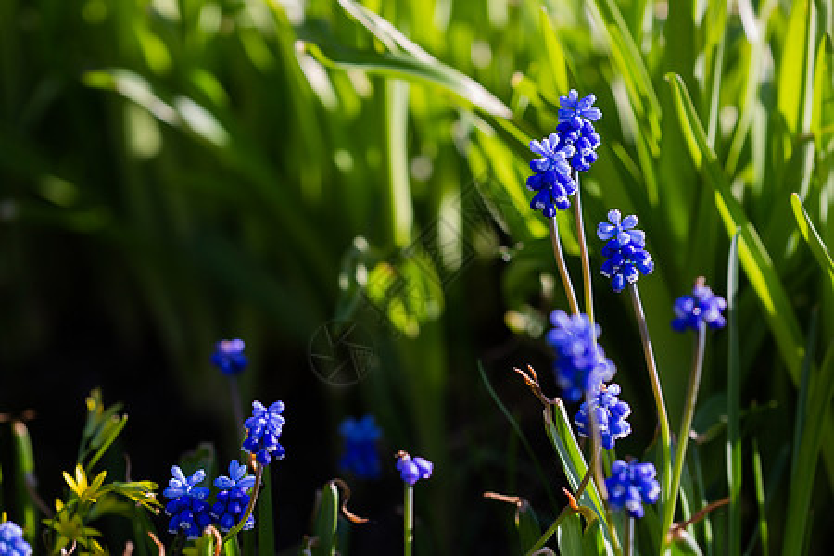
### Estimate the camera's range to the green grass blade located at column 745, row 238. Reply in plain English.
Close to 22.6 in.

### Relative to the spot at pixel column 560, row 162, how far back does the spot at pixel column 644, row 416 sit? Reply in plain English.
Around 6.9 in, I think.

### which is deeper the slender curved stem located at column 655, row 390 or the spot at pixel column 820, row 141
Reply in plain English.
That's the spot at pixel column 820, row 141.

### 60 in: is the spot at pixel column 232, row 141 farther than that from the camera? (yes/no)
no

### The slender curved stem located at column 655, row 390 is how far from the green grass blade located at column 745, row 238? Reply in plain English.
My estimate is 4.4 in.

### Distance from the spot at pixel column 232, row 141 to the spot at pixel column 820, row 141? Reply in plain English.
12.0 in or so.

### how far between the spot at pixel column 644, row 416 and the spot at pixel column 560, row 162
Reply in plain English.
Around 8.2 in, point to point.

